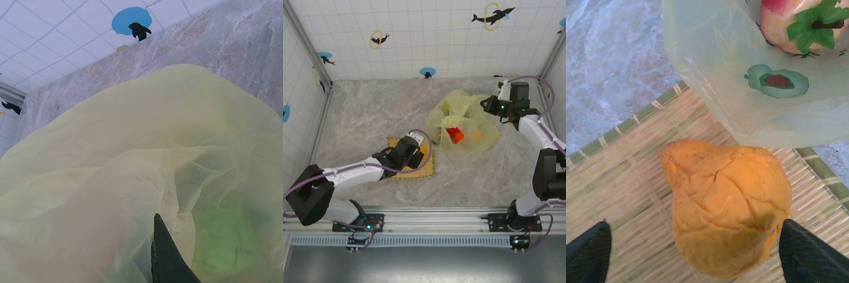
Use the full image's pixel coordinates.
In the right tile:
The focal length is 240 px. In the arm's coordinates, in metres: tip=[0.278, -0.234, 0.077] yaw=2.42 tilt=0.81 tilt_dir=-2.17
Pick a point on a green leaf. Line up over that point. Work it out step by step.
Green leaf: pixel (799, 25)
Going straight down, the gripper lands at: (697, 233)
Offset right in the image ≈ 0.066 m
Offset up in the image ≈ 0.128 m
Image right, in the arm's axes = (cos(yaw), sin(yaw)) = (cos(2.42), sin(2.42)) = (-0.751, 0.661)
Image up, in the arm's axes = (-sin(yaw), cos(yaw)) = (-0.661, -0.751)
Move = offset right × image right + offset up × image up = 0.066 × (-0.751, 0.661) + 0.128 × (-0.661, -0.751) = (-0.134, -0.053) m
Target = tip + move = (0.278, -0.234) + (-0.134, -0.053) = (0.144, -0.287) m
Length of the move = √((-0.134)² + (-0.053)²) = 0.144 m
Lined up already (within 0.02 m)? 0.144 ≥ 0.02, so no
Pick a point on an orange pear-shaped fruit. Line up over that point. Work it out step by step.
Orange pear-shaped fruit: pixel (727, 204)
Going straight down, the gripper lands at: (697, 233)
Offset right in the image ≈ 0.013 m
Offset up in the image ≈ 0.011 m
Image right, in the arm's axes = (cos(yaw), sin(yaw)) = (cos(2.42), sin(2.42)) = (-0.751, 0.661)
Image up, in the arm's axes = (-sin(yaw), cos(yaw)) = (-0.661, -0.751)
Move = offset right × image right + offset up × image up = 0.013 × (-0.751, 0.661) + 0.011 × (-0.661, -0.751) = (-0.017, 0.000) m
Target = tip + move = (0.278, -0.234) + (-0.017, 0.000) = (0.261, -0.234) m
Length of the move = √((-0.017)² + 0.000²) = 0.017 m
Lined up already (within 0.02 m)? 0.017 < 0.02, so yes
